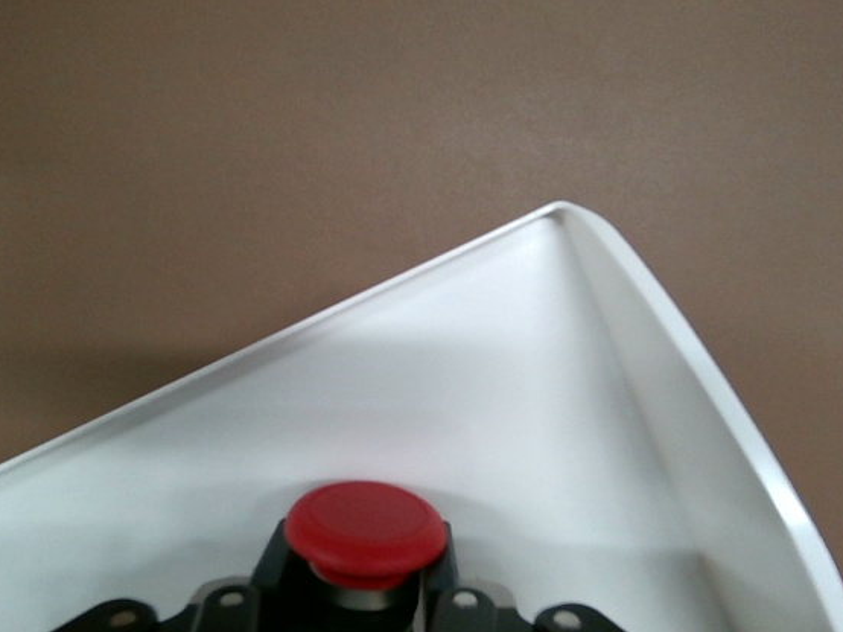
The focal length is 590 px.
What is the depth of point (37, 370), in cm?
30.6
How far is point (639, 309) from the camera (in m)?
0.14
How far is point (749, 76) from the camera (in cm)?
29.2
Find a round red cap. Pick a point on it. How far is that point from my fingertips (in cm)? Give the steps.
Where the fingertips would meet: pixel (368, 558), depth ≈ 16.4 cm
Round red cap: pixel (369, 527), depth ≈ 13.5 cm
Ahead = object depth - fingertip depth = 13.5 - 16.4 = -2.9 cm
Right of the fingertips ≈ 0.2 cm
Down from the fingertips ≈ -1.8 cm
Distance = sqrt(ahead^2 + right^2 + down^2) = sqrt((-2.9)^2 + 0.2^2 + (-1.8)^2) = 3.4 cm
